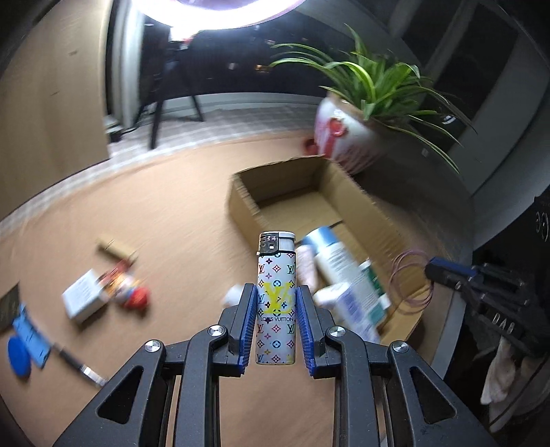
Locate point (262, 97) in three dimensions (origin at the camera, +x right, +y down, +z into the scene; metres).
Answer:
(-0.038, -0.373, 0.548)

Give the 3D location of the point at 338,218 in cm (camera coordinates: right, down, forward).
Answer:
(10.0, -0.8, 32.4)

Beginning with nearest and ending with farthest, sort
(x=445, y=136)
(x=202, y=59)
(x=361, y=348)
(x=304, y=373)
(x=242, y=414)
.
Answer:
(x=361, y=348), (x=242, y=414), (x=304, y=373), (x=202, y=59), (x=445, y=136)

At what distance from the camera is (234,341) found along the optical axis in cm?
7.1

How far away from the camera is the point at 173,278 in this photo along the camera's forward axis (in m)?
0.204

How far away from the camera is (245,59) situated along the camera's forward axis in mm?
431

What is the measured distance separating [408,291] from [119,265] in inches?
15.03

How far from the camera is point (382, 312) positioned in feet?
0.700

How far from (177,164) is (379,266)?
35.2 cm

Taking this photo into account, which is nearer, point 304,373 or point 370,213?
point 304,373

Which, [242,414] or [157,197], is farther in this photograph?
[157,197]

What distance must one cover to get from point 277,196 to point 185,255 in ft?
0.514

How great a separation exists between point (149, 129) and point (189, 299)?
13.87 inches

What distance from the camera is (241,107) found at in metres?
0.493

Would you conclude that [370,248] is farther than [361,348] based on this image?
Yes

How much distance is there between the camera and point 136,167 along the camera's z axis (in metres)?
0.276

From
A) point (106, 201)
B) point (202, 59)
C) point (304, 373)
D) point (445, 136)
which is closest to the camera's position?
point (304, 373)

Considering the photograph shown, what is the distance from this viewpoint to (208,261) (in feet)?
0.752

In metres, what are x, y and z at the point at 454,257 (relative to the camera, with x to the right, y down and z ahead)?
(0.477, 0.084, 0.408)

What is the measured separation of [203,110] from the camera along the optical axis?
0.438 m

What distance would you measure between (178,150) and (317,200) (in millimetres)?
255

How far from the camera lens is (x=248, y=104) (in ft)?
1.689

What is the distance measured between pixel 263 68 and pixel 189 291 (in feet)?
1.931
